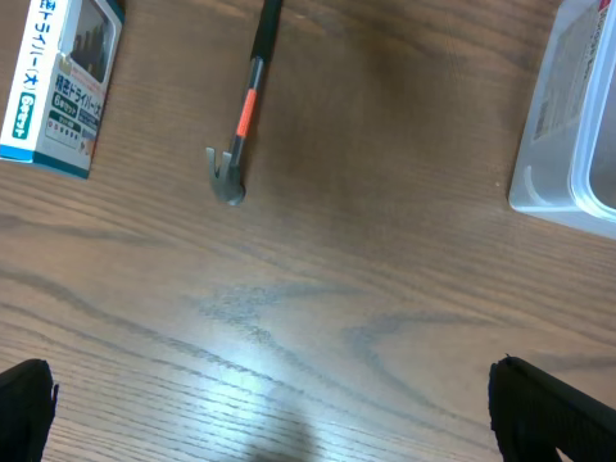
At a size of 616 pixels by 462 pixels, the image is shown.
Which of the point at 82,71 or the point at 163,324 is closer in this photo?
the point at 82,71

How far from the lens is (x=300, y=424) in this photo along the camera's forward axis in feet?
0.992

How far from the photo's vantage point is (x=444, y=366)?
0.307 m

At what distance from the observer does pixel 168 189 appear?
30.6 centimetres

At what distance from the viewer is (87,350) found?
0.986 feet

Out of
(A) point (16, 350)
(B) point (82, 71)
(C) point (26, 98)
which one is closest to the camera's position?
(C) point (26, 98)

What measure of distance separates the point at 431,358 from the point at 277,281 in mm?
125

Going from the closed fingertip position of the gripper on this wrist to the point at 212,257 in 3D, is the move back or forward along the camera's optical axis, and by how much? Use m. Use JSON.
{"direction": "forward", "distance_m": 0.211}

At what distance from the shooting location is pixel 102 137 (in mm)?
307

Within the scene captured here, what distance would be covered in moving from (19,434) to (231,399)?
0.243 meters

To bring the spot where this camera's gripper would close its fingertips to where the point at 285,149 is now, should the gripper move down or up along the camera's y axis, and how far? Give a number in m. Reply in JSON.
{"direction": "up", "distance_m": 0.094}

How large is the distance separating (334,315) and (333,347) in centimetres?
2.3

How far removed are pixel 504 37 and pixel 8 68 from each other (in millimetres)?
379

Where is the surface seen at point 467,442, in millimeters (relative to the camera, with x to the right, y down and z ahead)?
(115, 152, 305)

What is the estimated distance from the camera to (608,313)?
12.25 inches

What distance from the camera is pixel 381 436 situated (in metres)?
0.303

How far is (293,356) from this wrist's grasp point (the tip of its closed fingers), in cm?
21.7

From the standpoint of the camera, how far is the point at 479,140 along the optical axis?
12.36 inches

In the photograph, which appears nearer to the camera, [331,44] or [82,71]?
[82,71]

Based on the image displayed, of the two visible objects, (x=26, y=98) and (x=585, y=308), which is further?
(x=585, y=308)

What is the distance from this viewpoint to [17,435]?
73mm

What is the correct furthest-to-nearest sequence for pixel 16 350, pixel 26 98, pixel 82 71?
1. pixel 16 350
2. pixel 82 71
3. pixel 26 98

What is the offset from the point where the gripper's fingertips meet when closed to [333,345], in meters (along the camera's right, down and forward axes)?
(0.024, 0.050, 0.210)

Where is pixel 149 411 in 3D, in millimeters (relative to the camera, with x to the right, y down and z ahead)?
(-117, 133, 300)

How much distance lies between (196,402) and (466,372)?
0.648 ft

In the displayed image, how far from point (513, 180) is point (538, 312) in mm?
97

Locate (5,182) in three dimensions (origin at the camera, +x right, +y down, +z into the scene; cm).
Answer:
(-23.2, -3.7, 30.4)
